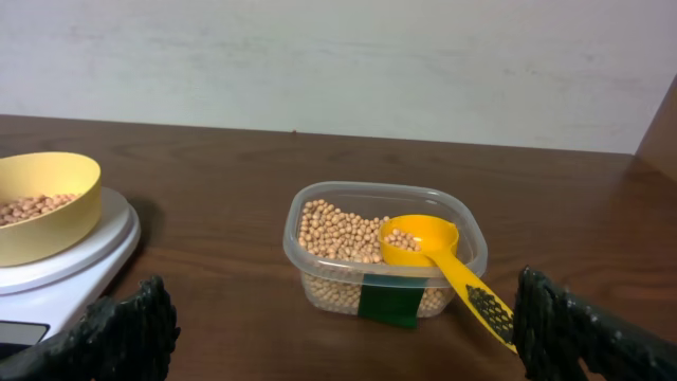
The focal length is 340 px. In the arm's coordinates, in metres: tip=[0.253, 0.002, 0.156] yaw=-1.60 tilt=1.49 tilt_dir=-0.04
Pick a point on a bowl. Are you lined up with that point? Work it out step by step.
Bowl: at (50, 174)
Spot straight below the gripper: below the picture
Error right in the picture ≈ -0.264 m
Error up in the picture ≈ 0.218 m
Picture right, in the arm's axes = (cos(yaw), sin(yaw)) = (cos(-1.60), sin(-1.60)) = (-0.029, -1.000)
Picture up, in the arm's axes = (-sin(yaw), cos(yaw)) = (1.000, -0.029)
Move = error right × picture right + error up × picture up = -0.264 × (-0.029, -1.000) + 0.218 × (1.000, -0.029) = (0.226, 0.258) m
Goal = tip + move = (0.253, 0.002) + (0.226, 0.258) = (0.479, 0.260) m
Length of the move = √(0.226² + 0.258²) = 0.343 m
Lined up (within 0.02 m)? 0.343 ≥ 0.02, so no
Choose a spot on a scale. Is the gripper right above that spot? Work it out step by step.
Scale: at (50, 286)
Spot straight below the gripper: below the picture
Error right in the picture ≈ -0.217 m
Error up in the picture ≈ 0.128 m
Picture right, in the arm's axes = (cos(yaw), sin(yaw)) = (cos(-1.60), sin(-1.60)) = (-0.029, -1.000)
Picture up, in the arm's axes = (-sin(yaw), cos(yaw)) = (1.000, -0.029)
Move = error right × picture right + error up × picture up = -0.217 × (-0.029, -1.000) + 0.128 × (1.000, -0.029) = (0.134, 0.213) m
Goal = tip + move = (0.253, 0.002) + (0.134, 0.213) = (0.387, 0.215) m
Length of the move = √(0.134² + 0.213²) = 0.252 m
Lined up (within 0.02 m)? 0.252 ≥ 0.02, so no
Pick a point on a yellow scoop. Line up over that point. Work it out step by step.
Yellow scoop: at (434, 231)
Spot straight below the gripper: below the picture
Error right in the picture ≈ 0.091 m
Error up in the picture ≈ 0.177 m
Picture right, in the arm's axes = (cos(yaw), sin(yaw)) = (cos(-1.60), sin(-1.60)) = (-0.029, -1.000)
Picture up, in the arm's axes = (-sin(yaw), cos(yaw)) = (1.000, -0.029)
Move = error right × picture right + error up × picture up = 0.091 × (-0.029, -1.000) + 0.177 × (1.000, -0.029) = (0.174, -0.096) m
Goal = tip + move = (0.253, 0.002) + (0.174, -0.096) = (0.427, -0.094) m
Length of the move = √(0.174² + (-0.096)²) = 0.199 m
Lined up before moving (within 0.02 m)? 0.199 ≥ 0.02, so no
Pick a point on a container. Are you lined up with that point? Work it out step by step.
Container: at (334, 278)
Spot straight below the gripper: below the picture
Error right in the picture ≈ 0.004 m
Error up in the picture ≈ 0.114 m
Picture right, in the arm's axes = (cos(yaw), sin(yaw)) = (cos(-1.60), sin(-1.60)) = (-0.029, -1.000)
Picture up, in the arm's axes = (-sin(yaw), cos(yaw)) = (1.000, -0.029)
Move = error right × picture right + error up × picture up = 0.004 × (-0.029, -1.000) + 0.114 × (1.000, -0.029) = (0.114, -0.007) m
Goal = tip + move = (0.253, 0.002) + (0.114, -0.007) = (0.367, -0.005) m
Length of the move = √(0.114² + (-0.007)²) = 0.114 m
Lined up (within 0.02 m)? 0.114 ≥ 0.02, so no
